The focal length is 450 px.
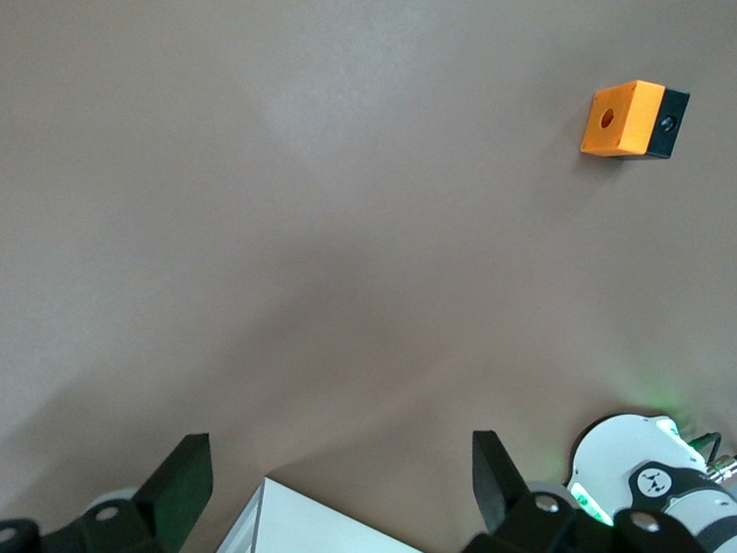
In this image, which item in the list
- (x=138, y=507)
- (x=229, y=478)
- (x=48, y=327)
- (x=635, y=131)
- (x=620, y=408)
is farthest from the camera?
(x=620, y=408)

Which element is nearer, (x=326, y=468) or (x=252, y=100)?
(x=252, y=100)

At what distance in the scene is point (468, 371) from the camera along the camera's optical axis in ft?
1.98

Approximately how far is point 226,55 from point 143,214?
0.652 feet

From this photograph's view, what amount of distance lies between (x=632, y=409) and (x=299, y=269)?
1.742 ft

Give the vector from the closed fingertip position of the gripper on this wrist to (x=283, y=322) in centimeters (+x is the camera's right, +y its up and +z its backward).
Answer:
(-9.8, 0.5, -39.1)

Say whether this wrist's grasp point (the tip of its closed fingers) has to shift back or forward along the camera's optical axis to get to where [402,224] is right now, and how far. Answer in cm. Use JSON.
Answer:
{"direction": "forward", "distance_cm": 38.1}

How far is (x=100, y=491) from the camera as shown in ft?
1.89

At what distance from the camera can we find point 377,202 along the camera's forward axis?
53.5 cm

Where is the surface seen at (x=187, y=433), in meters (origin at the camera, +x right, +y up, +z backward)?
(-0.238, -0.201, -0.574)

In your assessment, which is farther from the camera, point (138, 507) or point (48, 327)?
point (48, 327)

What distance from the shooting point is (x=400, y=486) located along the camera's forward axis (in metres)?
0.63

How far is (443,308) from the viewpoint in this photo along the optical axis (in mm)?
578

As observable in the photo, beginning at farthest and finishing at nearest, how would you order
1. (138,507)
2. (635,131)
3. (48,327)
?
(48,327) → (635,131) → (138,507)

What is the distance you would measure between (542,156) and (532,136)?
1.09 inches

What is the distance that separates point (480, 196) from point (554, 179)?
97mm

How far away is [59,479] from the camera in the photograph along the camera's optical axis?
0.57 meters

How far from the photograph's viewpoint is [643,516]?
0.313ft

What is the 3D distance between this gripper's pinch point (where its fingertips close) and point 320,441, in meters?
0.47

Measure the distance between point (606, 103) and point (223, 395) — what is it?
58.3 centimetres

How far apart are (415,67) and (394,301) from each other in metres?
0.28

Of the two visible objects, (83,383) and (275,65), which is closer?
(275,65)

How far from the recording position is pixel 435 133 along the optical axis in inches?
20.63

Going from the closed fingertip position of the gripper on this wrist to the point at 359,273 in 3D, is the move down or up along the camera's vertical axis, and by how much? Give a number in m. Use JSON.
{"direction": "up", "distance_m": 0.065}

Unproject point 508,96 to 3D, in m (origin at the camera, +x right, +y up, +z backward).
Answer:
(0.162, 0.215, -0.523)

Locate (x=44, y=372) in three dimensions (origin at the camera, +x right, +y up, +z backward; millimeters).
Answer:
(-395, -114, -533)

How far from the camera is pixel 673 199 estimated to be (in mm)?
581
